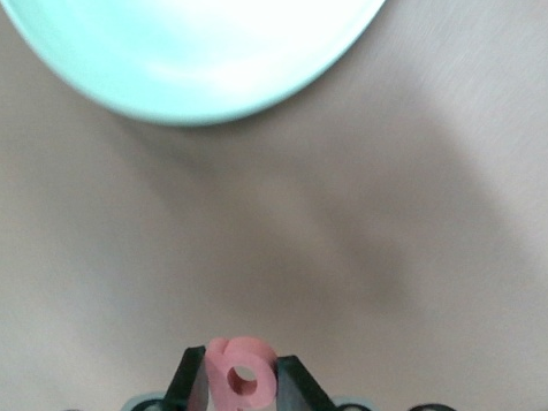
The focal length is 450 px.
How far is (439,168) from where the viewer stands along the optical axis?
0.196 metres

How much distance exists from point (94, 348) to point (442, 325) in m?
0.205

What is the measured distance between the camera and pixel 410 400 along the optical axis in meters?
0.231

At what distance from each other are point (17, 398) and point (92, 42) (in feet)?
0.828

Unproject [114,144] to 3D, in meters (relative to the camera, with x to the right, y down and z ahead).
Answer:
(-0.084, -0.032, 0.234)

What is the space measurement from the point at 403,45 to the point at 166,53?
105 mm

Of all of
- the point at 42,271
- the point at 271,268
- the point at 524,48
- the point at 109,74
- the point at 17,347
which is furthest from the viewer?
the point at 17,347

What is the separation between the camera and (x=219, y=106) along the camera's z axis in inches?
7.34

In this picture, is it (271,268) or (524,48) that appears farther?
(271,268)

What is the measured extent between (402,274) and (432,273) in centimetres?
1.4

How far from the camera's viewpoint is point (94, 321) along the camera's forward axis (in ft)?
0.888

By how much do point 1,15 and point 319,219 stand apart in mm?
195

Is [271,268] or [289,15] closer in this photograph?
[289,15]

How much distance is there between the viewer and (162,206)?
9.33 inches

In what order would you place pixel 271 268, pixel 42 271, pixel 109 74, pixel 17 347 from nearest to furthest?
1. pixel 109 74
2. pixel 271 268
3. pixel 42 271
4. pixel 17 347

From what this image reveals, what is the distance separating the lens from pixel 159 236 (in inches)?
9.55

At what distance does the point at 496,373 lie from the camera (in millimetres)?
216

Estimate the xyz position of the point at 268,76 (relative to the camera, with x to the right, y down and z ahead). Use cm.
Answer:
(-0.2, -5.3, 18.2)

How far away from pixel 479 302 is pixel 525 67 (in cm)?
10.5

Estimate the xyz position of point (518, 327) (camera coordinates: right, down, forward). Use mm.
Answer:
(114, 57, 207)

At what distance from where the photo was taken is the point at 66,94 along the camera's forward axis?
233 millimetres

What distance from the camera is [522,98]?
18.1 cm
